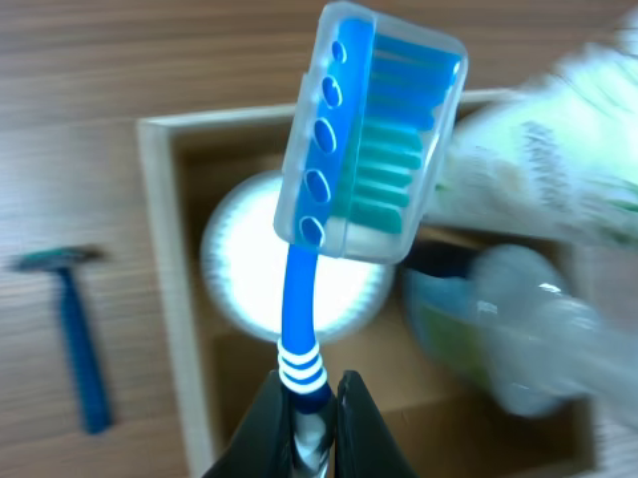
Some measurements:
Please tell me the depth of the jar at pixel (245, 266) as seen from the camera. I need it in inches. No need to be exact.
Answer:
8 inches
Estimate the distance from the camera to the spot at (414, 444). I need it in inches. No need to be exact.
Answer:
10 inches
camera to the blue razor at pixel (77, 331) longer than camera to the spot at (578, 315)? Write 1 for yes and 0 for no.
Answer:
1
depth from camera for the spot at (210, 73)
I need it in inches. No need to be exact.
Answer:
11 inches
